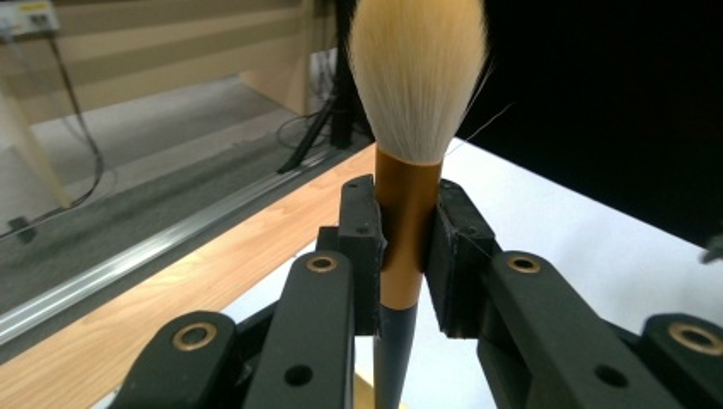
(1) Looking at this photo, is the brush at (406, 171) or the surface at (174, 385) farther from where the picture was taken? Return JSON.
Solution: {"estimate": "brush at (406, 171)"}
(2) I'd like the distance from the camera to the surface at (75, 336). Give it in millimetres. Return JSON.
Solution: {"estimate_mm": 346}
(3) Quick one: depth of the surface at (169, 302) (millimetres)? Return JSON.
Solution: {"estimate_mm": 383}
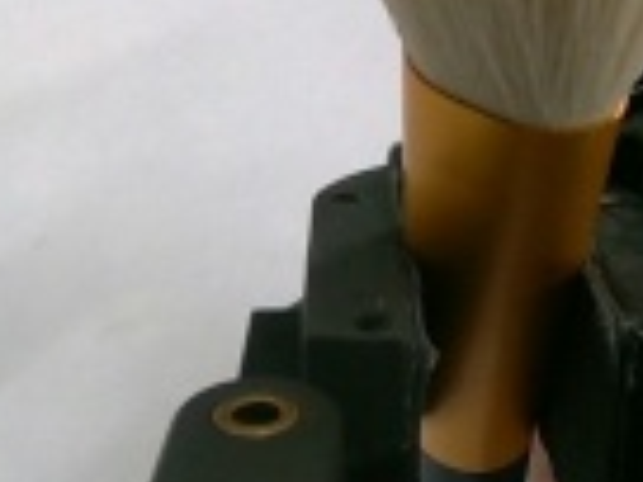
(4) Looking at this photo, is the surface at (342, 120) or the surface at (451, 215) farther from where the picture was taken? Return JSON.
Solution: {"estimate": "surface at (342, 120)"}
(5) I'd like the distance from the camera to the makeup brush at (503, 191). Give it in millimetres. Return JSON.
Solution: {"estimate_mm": 87}
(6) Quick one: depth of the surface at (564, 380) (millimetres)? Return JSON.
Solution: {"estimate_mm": 97}
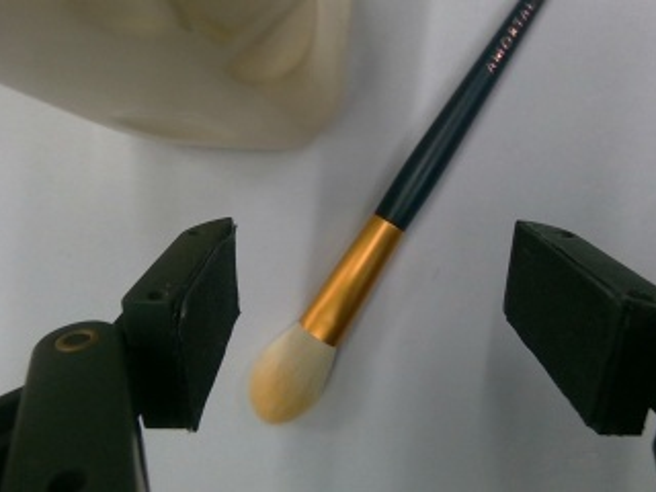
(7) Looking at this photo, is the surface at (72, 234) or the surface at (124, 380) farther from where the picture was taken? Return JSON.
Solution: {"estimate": "surface at (72, 234)"}
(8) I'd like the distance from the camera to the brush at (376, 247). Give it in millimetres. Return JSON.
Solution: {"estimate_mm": 156}
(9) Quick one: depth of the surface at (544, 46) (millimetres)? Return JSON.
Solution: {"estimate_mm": 155}
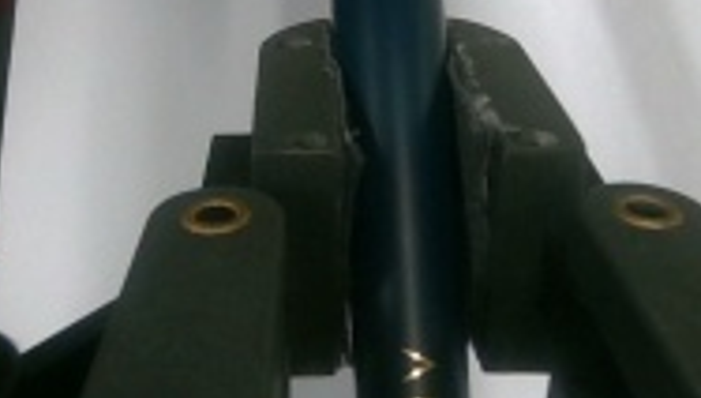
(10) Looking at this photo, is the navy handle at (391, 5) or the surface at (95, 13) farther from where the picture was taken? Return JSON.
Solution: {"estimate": "surface at (95, 13)"}
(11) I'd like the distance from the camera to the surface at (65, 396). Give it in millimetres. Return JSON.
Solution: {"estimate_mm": 68}
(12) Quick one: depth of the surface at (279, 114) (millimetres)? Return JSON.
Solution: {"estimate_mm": 87}
